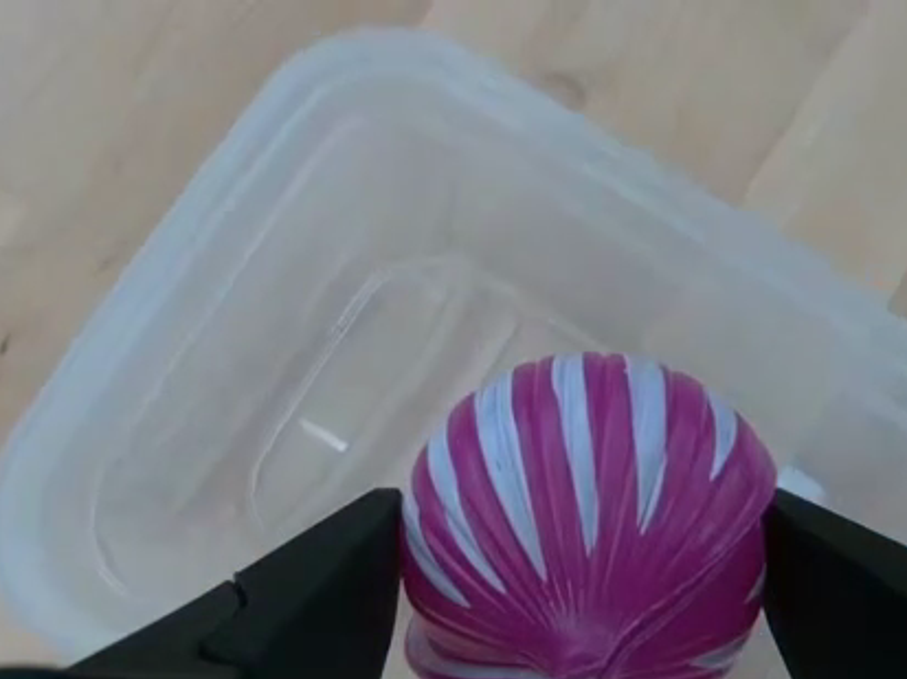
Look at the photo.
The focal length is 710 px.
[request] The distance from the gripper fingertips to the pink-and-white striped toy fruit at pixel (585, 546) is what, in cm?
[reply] 2.2 cm
